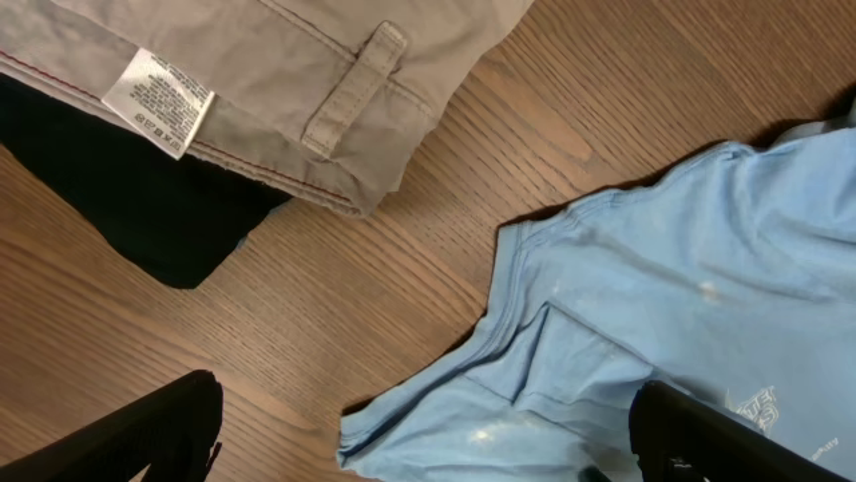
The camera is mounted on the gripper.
required lateral move for the cloth at 678,285 = right
camera-to-cloth at 678,285 distance (cm) = 31.6
